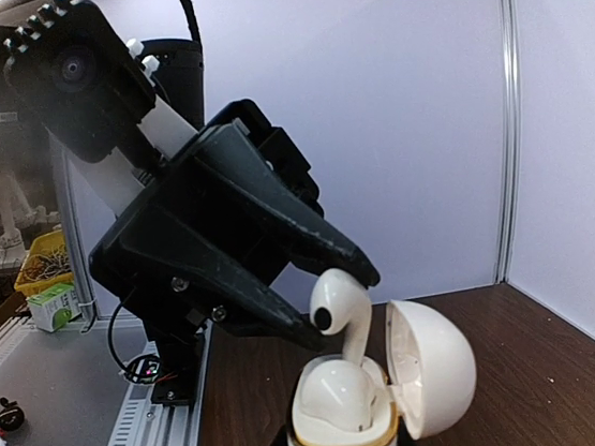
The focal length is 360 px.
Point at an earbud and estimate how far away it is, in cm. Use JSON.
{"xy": [339, 300], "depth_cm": 8.8}
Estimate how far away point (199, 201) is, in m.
0.13
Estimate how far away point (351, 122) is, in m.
0.71
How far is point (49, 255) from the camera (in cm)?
83.1
